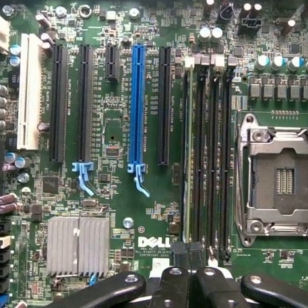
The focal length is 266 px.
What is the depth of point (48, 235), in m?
0.197
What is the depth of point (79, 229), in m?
0.200
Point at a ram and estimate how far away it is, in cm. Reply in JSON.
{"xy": [187, 154], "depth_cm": 19.3}
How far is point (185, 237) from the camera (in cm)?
18.6
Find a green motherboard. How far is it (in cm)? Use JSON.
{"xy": [121, 207], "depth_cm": 20.8}
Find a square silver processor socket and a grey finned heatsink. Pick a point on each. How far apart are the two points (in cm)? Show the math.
Square silver processor socket: pixel (287, 180), depth ≈ 20.8 cm
Grey finned heatsink: pixel (79, 246), depth ≈ 20.0 cm
Gap across the image ≈ 16.8 cm
Depth gap = 20.8 − 20.0 = 0.8 cm
Straight-line distance = √(gap across the image² + depth gap²) = √(16.8² + 0.8²) = 16.8 cm
